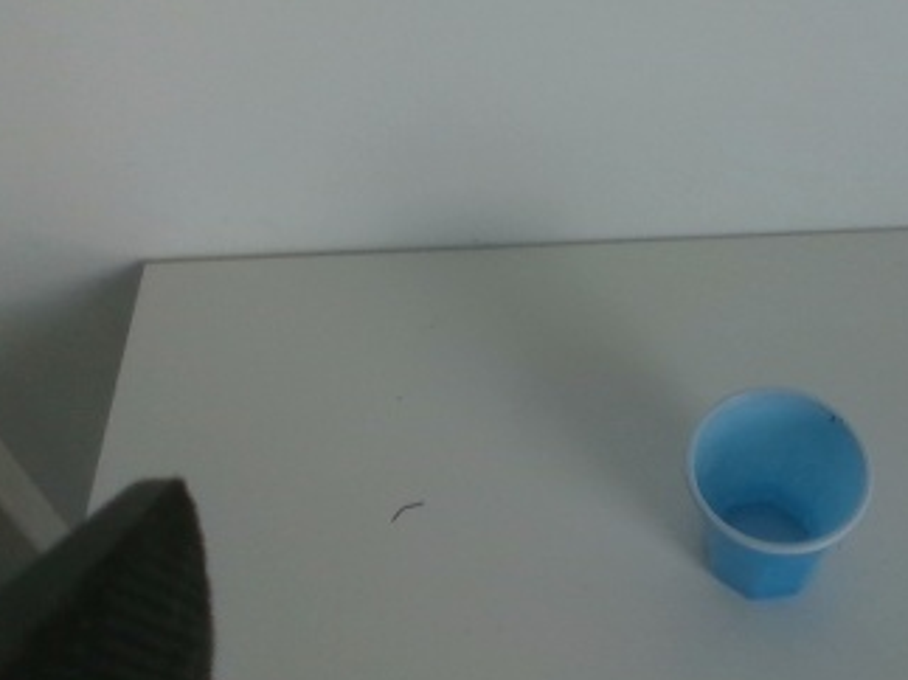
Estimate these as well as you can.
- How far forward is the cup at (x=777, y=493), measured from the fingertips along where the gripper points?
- 36.9 cm.
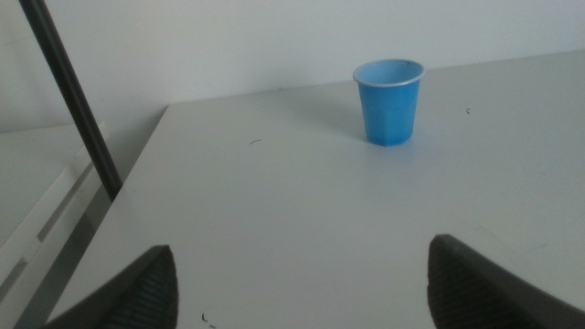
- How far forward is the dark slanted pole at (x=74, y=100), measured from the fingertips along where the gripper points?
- 30.3 cm.
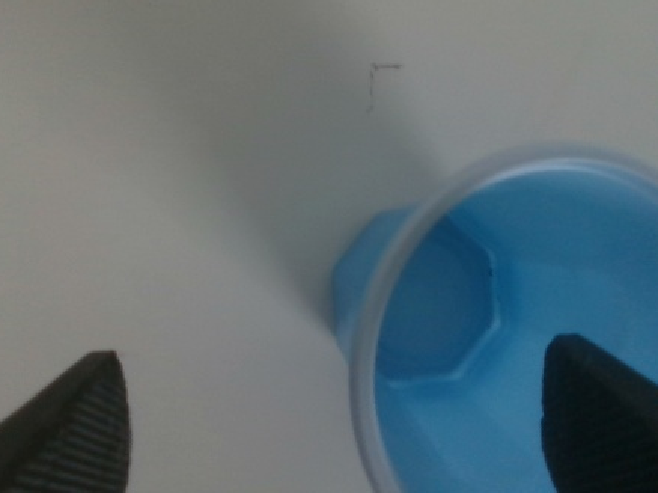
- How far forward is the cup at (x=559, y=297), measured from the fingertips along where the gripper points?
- 4.9 cm.
